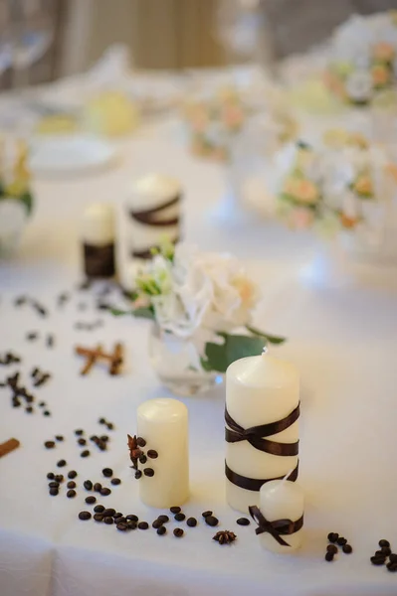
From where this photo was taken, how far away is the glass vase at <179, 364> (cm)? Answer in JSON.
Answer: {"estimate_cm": 134.2}
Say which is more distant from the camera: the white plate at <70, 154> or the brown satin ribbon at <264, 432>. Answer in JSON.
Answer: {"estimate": "white plate"}
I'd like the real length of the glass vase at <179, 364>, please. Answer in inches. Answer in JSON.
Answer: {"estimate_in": 3.5}
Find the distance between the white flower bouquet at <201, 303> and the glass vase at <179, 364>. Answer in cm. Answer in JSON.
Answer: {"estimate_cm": 8.0}
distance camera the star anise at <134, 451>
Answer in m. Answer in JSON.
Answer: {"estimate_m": 1.158}
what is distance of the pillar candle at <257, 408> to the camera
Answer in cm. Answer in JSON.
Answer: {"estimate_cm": 112.5}
